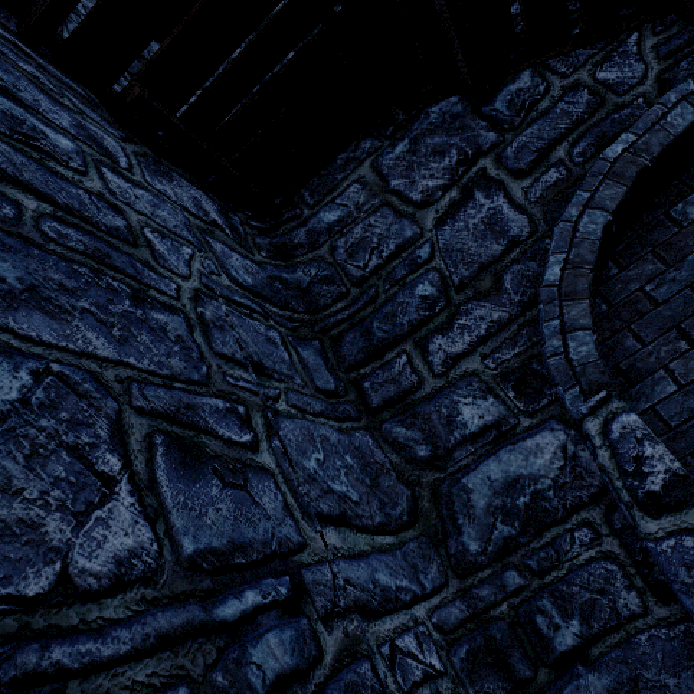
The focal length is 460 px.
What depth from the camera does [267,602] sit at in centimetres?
164

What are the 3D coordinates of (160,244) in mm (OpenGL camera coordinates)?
(-1077, 590, -2794)

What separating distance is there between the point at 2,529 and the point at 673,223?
416 centimetres

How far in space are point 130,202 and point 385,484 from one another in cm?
235

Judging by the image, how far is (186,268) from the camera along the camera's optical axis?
2.86 meters

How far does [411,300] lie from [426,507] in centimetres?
160

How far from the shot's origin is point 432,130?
4038 mm

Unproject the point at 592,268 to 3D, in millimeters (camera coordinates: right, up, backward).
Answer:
(1629, 514, -2990)

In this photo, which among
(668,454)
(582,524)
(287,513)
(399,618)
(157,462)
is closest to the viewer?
(157,462)

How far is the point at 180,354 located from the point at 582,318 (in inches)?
95.6

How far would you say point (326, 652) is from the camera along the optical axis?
1700 millimetres

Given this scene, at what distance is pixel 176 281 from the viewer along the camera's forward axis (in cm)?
265

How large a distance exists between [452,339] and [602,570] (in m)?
1.77

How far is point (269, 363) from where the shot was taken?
2946 millimetres

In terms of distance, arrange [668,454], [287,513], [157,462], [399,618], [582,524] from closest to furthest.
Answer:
[157,462] → [287,513] → [399,618] → [668,454] → [582,524]

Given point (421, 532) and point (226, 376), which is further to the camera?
point (421, 532)

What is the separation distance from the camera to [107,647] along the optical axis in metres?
1.14

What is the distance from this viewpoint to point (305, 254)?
4.31m

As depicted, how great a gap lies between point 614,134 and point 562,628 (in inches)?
130

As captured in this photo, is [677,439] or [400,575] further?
[677,439]

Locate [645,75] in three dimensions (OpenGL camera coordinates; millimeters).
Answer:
(2118, 1911, -3249)

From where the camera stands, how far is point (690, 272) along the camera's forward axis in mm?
3196

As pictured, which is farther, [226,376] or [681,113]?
[681,113]
